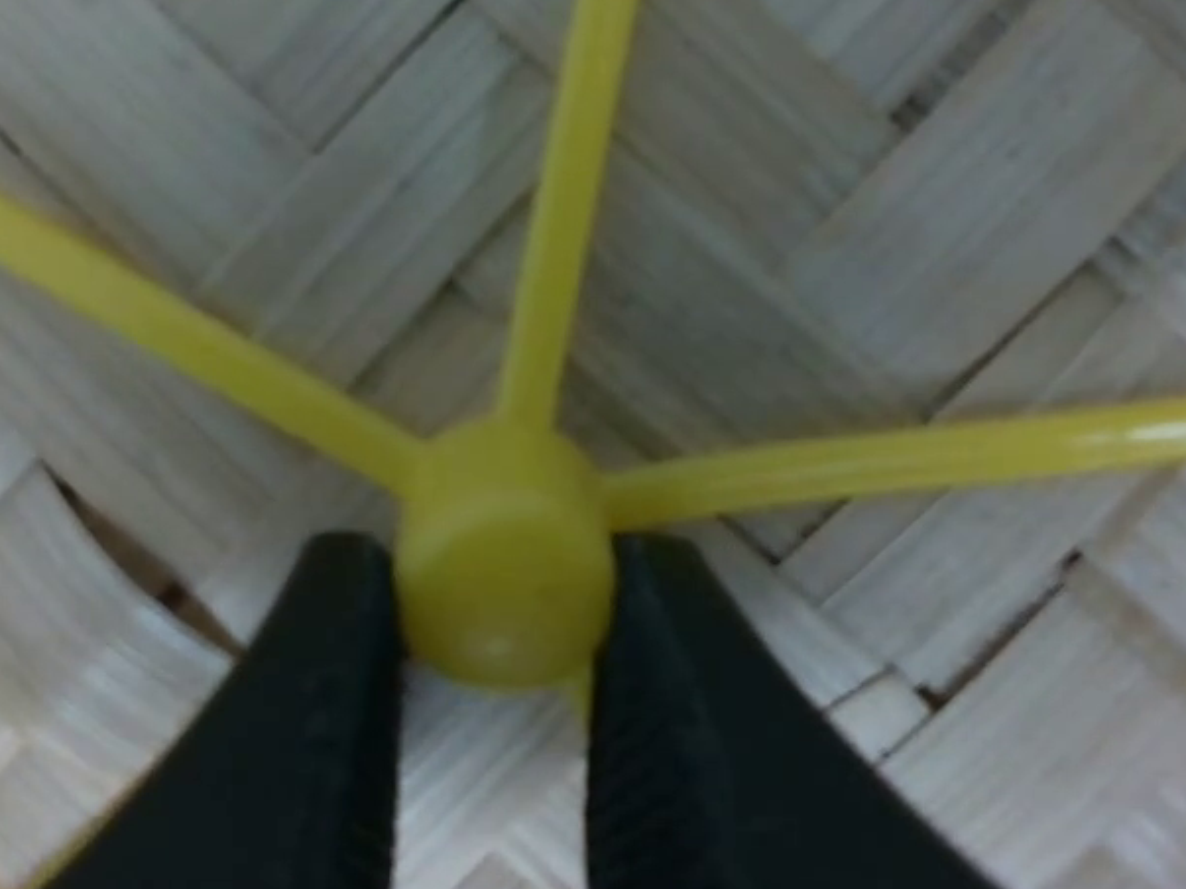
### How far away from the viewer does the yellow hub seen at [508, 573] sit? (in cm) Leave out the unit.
10.3

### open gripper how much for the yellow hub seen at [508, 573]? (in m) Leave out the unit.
0.013

